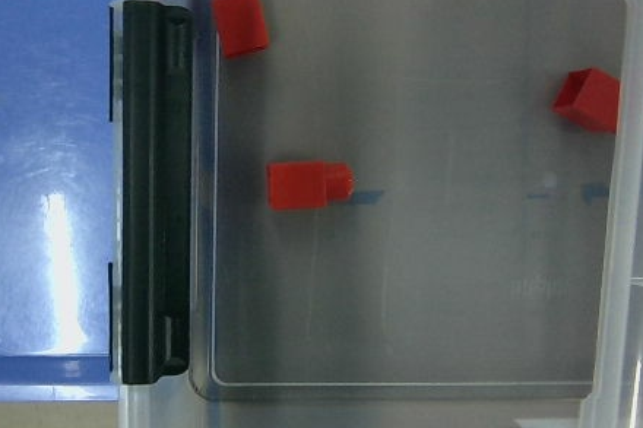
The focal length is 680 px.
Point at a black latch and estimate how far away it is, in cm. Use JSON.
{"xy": [158, 29], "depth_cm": 30.9}
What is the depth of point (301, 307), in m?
0.50
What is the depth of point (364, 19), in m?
0.48
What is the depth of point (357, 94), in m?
0.49
